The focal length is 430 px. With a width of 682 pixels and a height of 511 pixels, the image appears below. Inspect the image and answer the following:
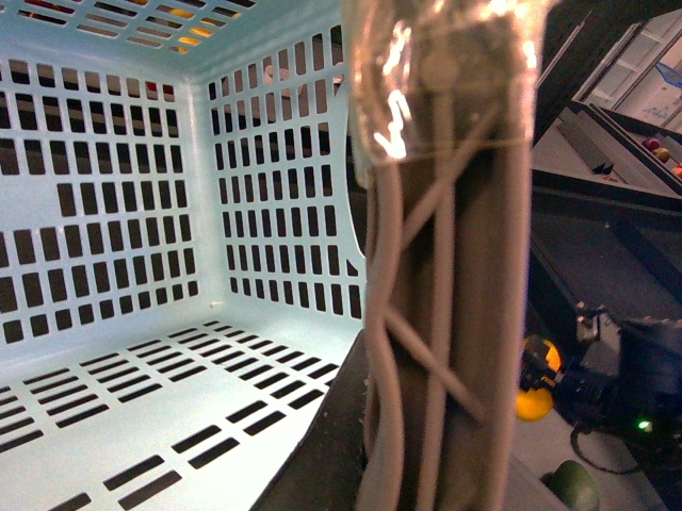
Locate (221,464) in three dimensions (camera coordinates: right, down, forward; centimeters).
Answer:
(-5.5, 9.4, 19.6)

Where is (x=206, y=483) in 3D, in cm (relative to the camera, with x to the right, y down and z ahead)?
(-5.9, 9.7, 18.4)

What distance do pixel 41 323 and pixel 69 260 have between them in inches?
1.75

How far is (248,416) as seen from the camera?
23.1cm

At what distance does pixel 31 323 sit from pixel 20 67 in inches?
6.34

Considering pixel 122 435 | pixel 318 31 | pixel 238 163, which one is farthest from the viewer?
pixel 238 163

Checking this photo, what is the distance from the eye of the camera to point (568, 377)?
45.9cm

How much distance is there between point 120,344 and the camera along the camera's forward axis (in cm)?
30.6

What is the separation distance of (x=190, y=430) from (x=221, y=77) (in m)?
0.240

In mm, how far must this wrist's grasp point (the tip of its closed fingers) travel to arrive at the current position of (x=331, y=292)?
202

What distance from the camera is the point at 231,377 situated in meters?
0.268

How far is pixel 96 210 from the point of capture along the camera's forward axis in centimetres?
31.0

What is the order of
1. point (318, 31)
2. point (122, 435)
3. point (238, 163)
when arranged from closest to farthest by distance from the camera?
point (122, 435)
point (318, 31)
point (238, 163)

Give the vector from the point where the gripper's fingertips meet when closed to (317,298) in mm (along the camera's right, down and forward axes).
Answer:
(-28, 9, 212)

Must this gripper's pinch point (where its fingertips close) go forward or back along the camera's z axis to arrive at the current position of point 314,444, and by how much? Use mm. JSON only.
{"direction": "back", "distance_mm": 35}

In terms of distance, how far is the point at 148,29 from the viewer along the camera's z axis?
0.276m

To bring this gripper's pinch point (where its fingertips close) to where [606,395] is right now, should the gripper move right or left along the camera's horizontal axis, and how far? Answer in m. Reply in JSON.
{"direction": "right", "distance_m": 0.249}

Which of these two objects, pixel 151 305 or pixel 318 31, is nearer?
pixel 318 31

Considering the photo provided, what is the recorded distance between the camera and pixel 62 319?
11.42 inches

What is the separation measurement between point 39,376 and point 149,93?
0.212 m

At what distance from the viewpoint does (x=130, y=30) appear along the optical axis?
0.275m

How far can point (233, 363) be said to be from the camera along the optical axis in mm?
283

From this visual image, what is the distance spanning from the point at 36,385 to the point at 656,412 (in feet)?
1.547

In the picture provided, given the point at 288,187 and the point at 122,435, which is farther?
the point at 288,187

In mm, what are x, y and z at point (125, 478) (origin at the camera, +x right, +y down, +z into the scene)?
(-97, 97, 189)

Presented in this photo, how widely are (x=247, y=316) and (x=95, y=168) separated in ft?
0.502

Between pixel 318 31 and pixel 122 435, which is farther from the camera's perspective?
pixel 318 31
